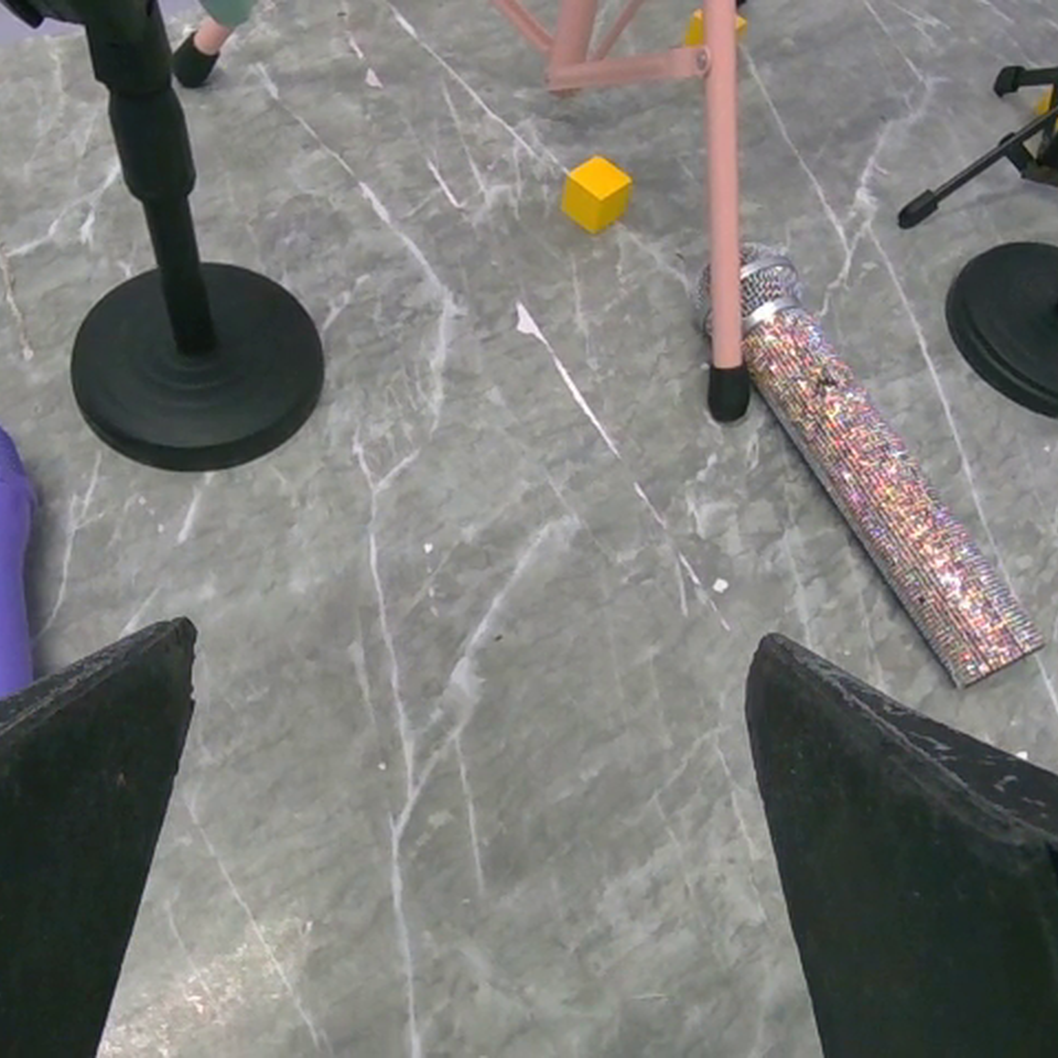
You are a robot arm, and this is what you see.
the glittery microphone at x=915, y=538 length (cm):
20.4
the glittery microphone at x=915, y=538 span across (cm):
3.8
